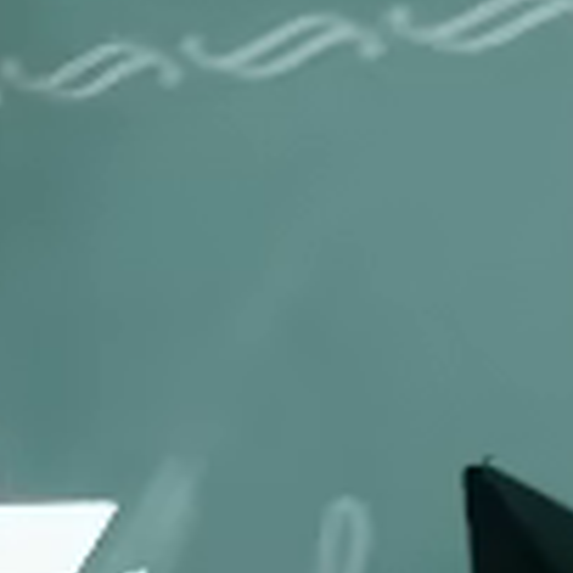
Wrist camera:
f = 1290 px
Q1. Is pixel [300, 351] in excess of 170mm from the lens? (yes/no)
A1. Yes.

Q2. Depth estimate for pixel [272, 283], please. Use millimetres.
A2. 243

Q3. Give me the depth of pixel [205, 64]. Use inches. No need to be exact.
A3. 9

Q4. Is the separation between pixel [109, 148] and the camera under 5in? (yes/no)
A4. No.

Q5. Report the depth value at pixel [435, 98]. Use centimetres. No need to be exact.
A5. 22

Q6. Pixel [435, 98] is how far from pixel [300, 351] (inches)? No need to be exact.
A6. 2

